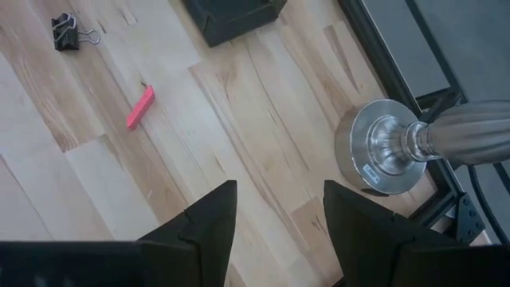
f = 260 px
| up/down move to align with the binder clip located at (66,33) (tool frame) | 7.1 cm up. |
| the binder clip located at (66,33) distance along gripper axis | 18.8 cm. |
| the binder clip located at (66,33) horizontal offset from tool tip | 20.4 cm to the left. |
